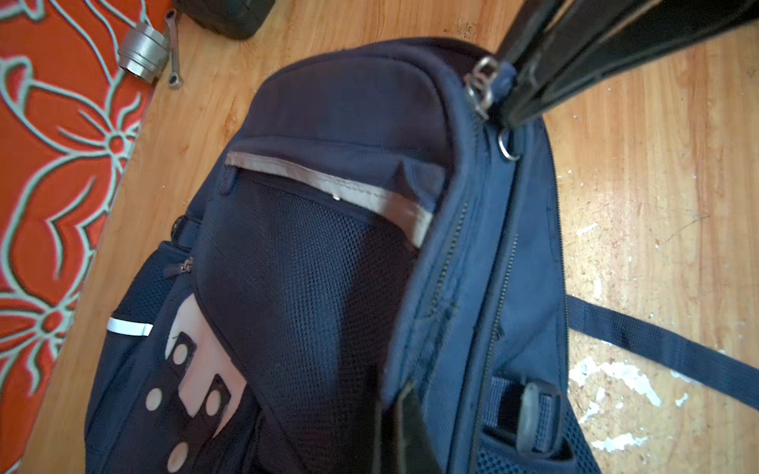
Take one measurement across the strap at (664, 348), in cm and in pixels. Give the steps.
Real size ≈ 2.5 cm
Opposite edges: (658, 362), (672, 331)
Apparent size = √((672 − 658)² + (362 − 331)²) = 34 px
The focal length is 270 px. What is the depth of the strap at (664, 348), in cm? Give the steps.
Distance from the camera = focal length × real size / apparent size = 270 × 2.5 / 34 = 19.9 cm
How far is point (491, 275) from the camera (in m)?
0.101
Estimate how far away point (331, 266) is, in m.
0.111
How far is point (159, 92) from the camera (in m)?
0.386
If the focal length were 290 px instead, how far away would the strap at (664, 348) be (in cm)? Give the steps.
Distance from the camera = focal length × real size / apparent size = 290 × 2.5 / 34 = 21.3 cm
